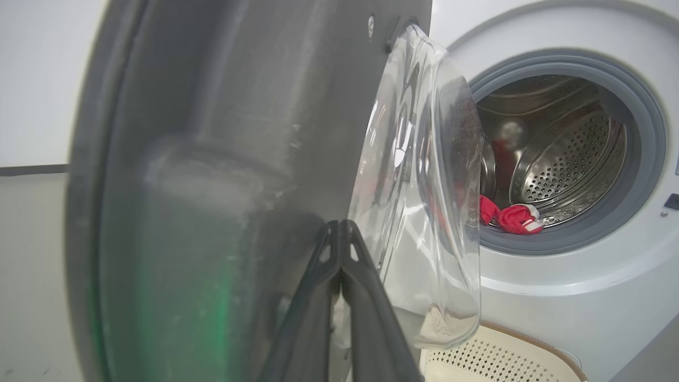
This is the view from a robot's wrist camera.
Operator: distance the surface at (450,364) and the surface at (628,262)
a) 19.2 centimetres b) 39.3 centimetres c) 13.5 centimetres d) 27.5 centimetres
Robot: b
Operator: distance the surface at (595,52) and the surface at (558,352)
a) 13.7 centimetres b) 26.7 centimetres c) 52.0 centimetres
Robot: c
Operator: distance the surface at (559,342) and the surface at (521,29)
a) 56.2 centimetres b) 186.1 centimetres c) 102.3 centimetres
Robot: a
